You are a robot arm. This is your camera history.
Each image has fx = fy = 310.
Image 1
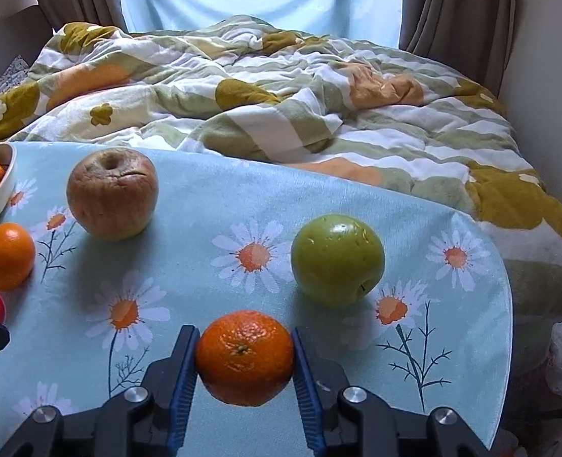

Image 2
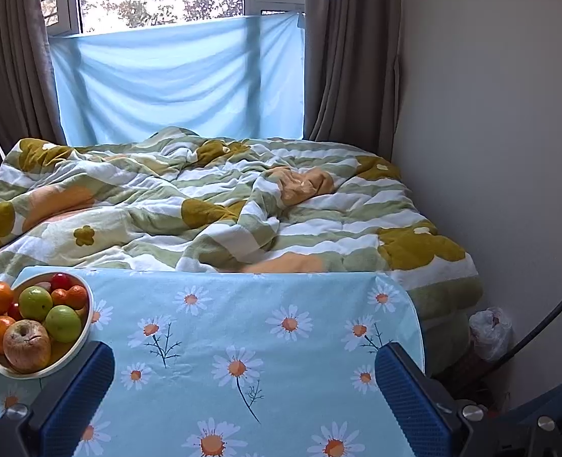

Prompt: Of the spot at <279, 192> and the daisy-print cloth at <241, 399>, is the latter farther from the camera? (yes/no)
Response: No.

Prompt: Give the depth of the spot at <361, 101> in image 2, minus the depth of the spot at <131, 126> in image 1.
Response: 30.4 inches.

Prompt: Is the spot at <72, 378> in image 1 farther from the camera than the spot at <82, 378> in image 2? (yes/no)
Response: Yes.

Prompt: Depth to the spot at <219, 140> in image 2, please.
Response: About 53.2 inches.

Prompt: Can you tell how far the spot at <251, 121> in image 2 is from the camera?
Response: About 62.4 inches.

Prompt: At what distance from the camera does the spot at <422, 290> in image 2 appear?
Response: About 24.8 inches.

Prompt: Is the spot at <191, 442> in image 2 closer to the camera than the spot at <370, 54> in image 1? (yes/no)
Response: Yes.

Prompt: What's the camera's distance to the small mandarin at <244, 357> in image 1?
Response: About 3.8 inches.

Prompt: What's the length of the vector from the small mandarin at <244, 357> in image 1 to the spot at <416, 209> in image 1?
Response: About 8.0 inches.

